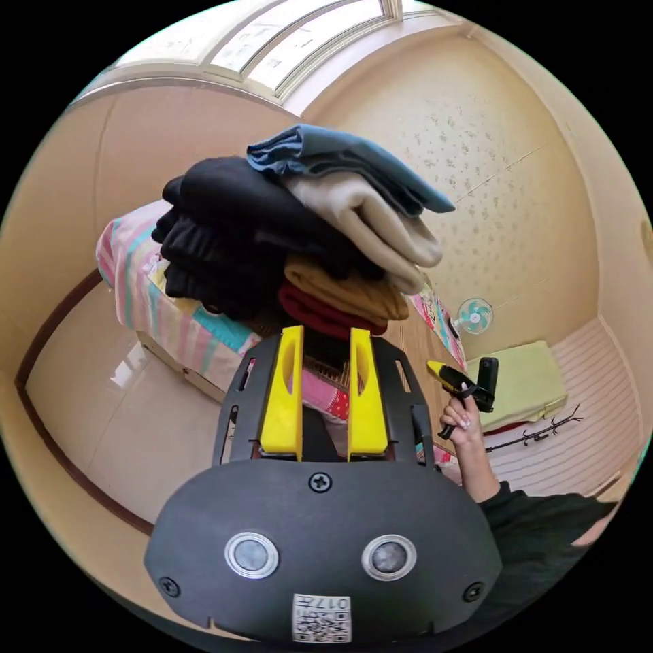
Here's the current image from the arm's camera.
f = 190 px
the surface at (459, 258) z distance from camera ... 1.73 m
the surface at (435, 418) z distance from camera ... 0.84 m
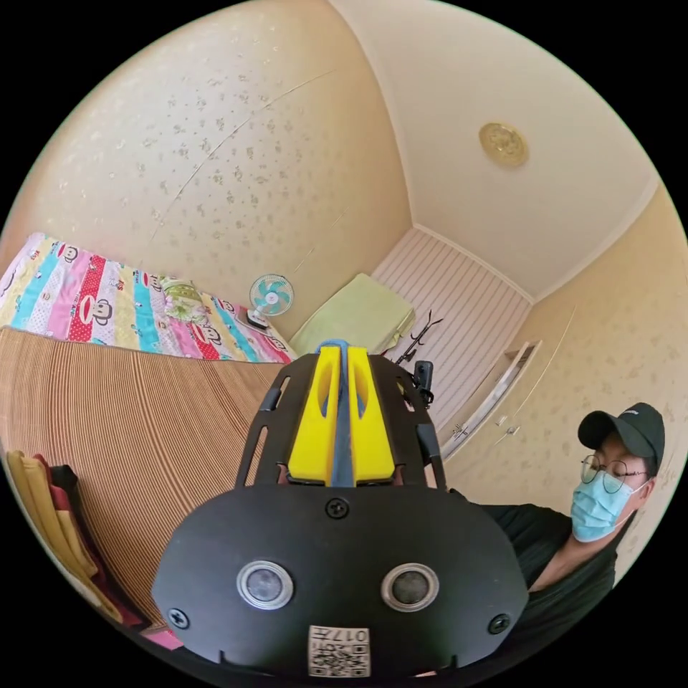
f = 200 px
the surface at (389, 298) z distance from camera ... 2.86 m
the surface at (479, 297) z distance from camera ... 2.84 m
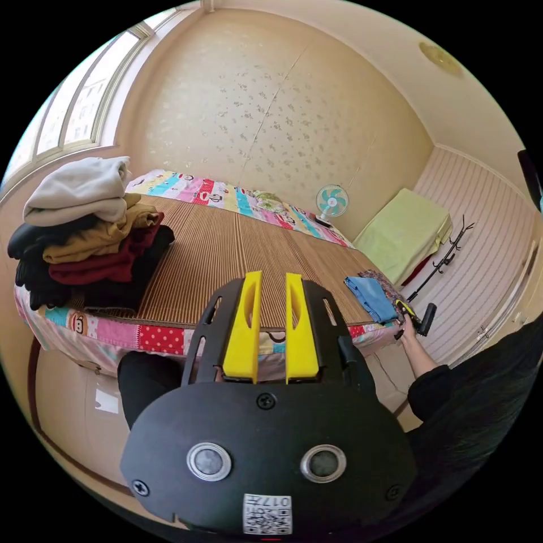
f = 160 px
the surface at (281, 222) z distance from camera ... 1.40 m
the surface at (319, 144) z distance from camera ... 1.54 m
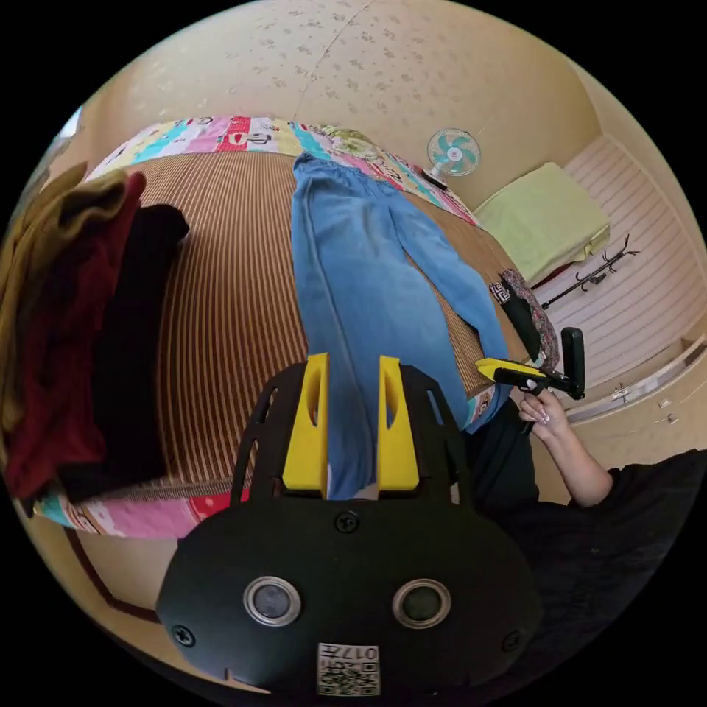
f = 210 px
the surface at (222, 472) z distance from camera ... 0.18 m
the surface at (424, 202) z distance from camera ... 0.85 m
